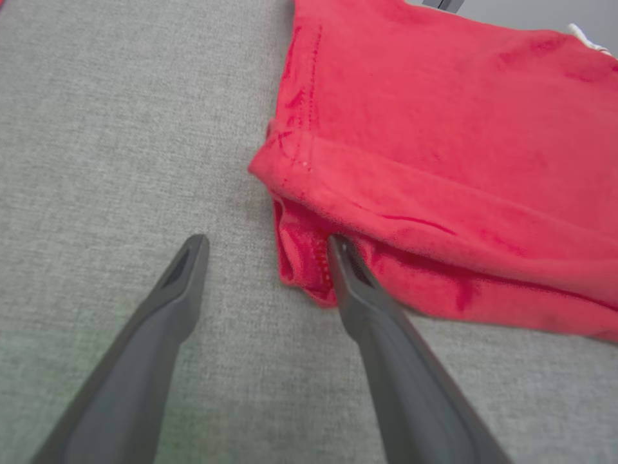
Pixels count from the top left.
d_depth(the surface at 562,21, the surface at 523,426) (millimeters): 413
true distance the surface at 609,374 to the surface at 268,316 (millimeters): 130
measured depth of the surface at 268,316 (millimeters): 101
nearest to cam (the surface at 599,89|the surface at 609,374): surface at 609,374
